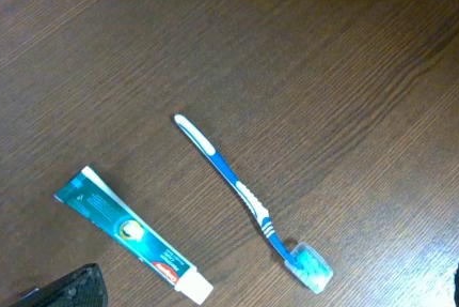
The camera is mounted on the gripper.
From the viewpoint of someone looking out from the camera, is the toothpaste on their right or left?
left
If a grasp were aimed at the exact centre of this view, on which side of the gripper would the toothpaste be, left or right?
left
